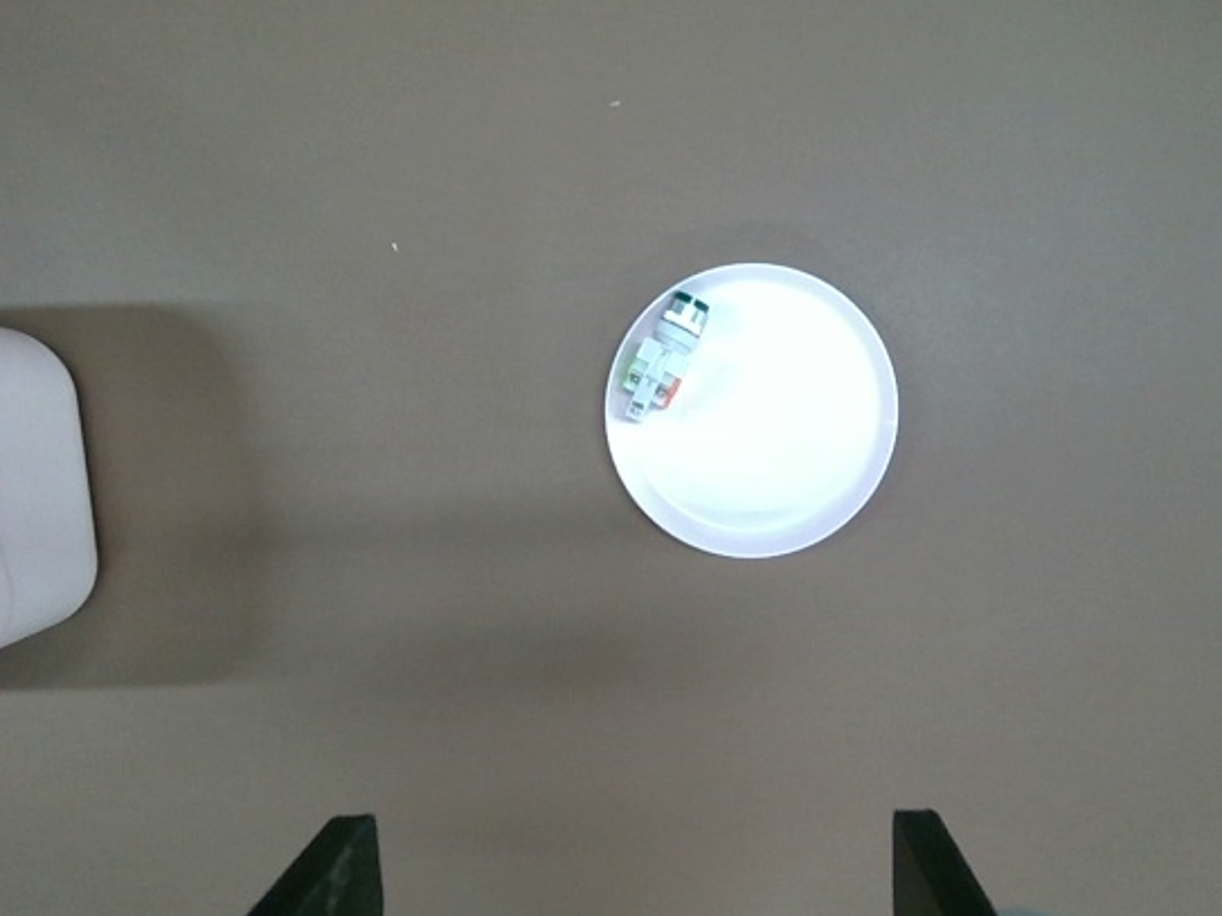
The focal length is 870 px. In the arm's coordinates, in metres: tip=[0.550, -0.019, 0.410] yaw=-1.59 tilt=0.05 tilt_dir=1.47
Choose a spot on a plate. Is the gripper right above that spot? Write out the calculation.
Plate: at (770, 446)
Where the gripper would land: (702, 534)
Error right in the picture ≈ 0.044 m
Error up in the picture ≈ 0.056 m
Picture right, in the arm's axes = (cos(yaw), sin(yaw)) = (cos(-1.59), sin(-1.59)) = (-0.019, -1.000)
Picture up, in the arm's axes = (-sin(yaw), cos(yaw)) = (1.000, -0.019)
Move = error right * picture right + error up * picture up = 0.044 * (-0.019, -1.000) + 0.056 * (1.000, -0.019) = (0.055, -0.045) m
Target = tip + move = (0.550, -0.019) + (0.055, -0.045) = (0.605, -0.064) m
Distance to move = sqrt(0.055^2 + (-0.045)^2) = 0.071 m
Lined up (within 0.02 m)? 0.071 >= 0.02, so no
